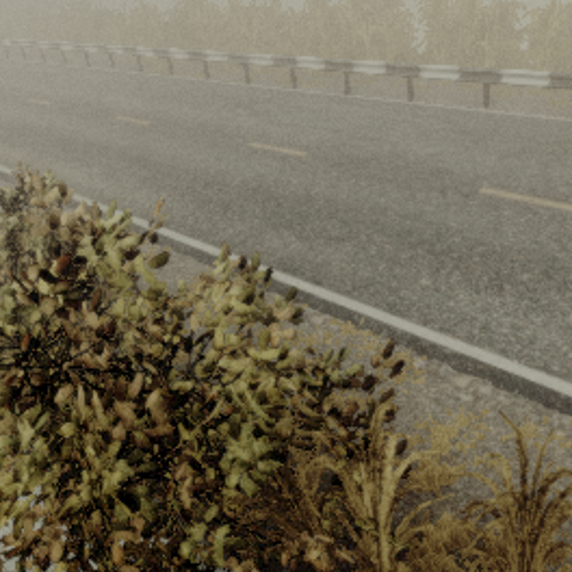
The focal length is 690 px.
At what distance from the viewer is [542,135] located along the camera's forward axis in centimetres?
1388

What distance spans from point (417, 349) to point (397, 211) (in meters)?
3.63

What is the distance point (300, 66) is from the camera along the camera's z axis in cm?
1928

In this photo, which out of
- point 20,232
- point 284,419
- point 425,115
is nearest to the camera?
point 284,419

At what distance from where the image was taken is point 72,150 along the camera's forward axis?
1809cm

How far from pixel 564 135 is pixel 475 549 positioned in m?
10.1

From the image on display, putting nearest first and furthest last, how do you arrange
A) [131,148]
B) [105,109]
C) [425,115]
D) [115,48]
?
[425,115], [131,148], [105,109], [115,48]

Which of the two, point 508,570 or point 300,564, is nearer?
point 508,570

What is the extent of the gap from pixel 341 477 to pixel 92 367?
2.26 metres

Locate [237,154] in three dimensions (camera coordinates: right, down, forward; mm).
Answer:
(-1134, -2774, 15567)

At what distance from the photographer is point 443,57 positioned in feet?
64.7

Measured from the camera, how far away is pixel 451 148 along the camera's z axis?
45.6 feet

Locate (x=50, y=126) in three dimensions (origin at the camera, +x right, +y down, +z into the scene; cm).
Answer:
(-694, -456, 2039)

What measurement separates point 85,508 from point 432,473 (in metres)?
3.58

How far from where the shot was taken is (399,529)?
581 centimetres

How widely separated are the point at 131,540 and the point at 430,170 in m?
9.57

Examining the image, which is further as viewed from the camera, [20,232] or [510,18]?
[510,18]

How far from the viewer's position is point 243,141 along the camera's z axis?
16.2 m

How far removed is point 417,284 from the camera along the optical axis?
32.6 ft

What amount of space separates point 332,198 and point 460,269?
3.42 metres

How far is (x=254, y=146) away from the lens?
52.0ft

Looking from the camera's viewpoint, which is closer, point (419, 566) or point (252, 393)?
point (252, 393)
